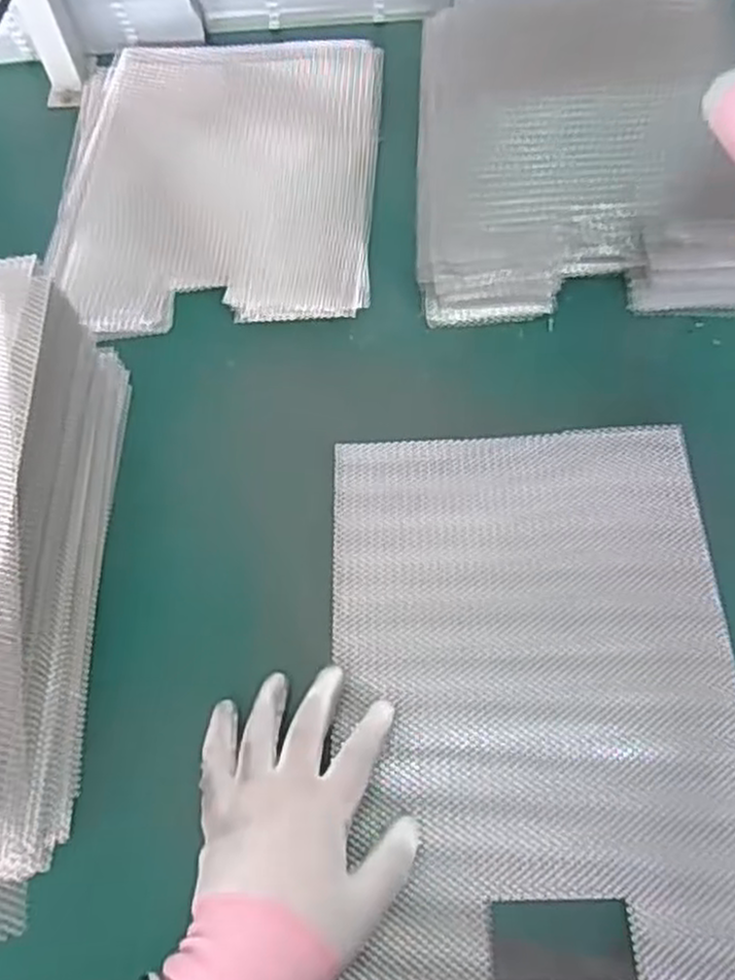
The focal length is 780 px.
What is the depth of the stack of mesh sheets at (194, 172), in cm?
69.9
